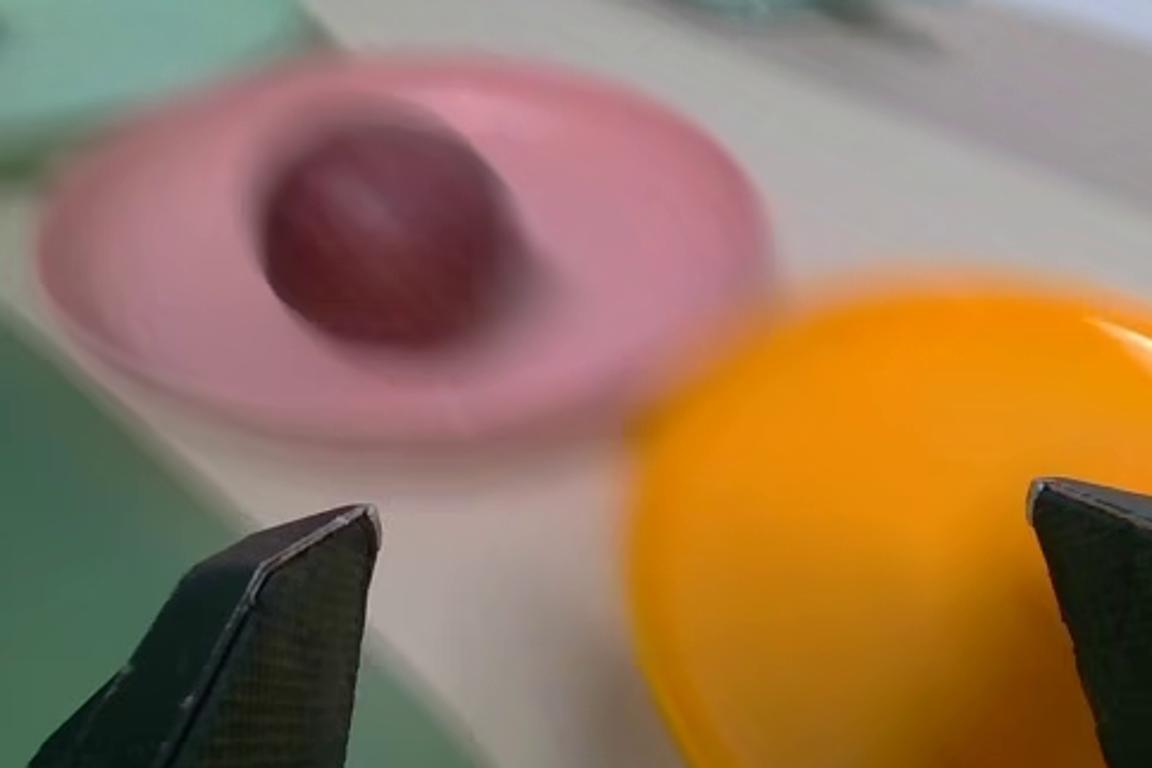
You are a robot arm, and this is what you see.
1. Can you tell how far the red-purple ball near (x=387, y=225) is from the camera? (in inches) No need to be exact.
Around 9 in.
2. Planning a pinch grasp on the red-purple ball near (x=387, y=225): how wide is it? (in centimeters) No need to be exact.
Around 6 cm.
